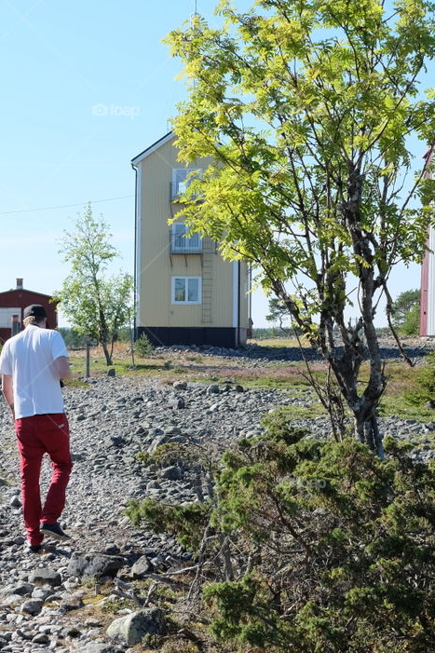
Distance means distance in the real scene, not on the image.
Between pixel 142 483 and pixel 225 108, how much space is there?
192 inches

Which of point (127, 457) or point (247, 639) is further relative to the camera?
point (127, 457)

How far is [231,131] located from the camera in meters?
8.82

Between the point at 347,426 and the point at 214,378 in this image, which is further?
the point at 214,378

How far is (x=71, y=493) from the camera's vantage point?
11803mm

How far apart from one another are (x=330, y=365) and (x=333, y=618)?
3.31 meters

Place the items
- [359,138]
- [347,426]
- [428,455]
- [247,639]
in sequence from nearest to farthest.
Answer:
1. [247,639]
2. [359,138]
3. [347,426]
4. [428,455]

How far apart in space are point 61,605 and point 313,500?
102 inches

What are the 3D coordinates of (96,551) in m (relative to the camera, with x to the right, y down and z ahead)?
(-1.07, 1.99, 8.71)

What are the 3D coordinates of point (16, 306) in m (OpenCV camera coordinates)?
(-11.01, -1.11, 52.62)

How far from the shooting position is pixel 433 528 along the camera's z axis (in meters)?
5.79

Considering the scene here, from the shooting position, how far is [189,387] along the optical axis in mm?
21498

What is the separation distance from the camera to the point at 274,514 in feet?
20.1

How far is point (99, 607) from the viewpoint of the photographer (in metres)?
7.38

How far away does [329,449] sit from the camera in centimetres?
674

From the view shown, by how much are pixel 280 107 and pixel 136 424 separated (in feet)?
29.8

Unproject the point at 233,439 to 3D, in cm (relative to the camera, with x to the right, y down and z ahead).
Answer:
(21, 144, 1253)

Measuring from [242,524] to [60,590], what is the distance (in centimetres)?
264

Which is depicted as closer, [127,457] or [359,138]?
[359,138]

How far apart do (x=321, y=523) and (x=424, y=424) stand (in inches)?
398

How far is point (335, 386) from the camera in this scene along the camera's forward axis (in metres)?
9.11

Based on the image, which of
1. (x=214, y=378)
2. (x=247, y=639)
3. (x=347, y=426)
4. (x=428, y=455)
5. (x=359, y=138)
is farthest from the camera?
(x=214, y=378)

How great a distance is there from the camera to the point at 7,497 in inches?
456
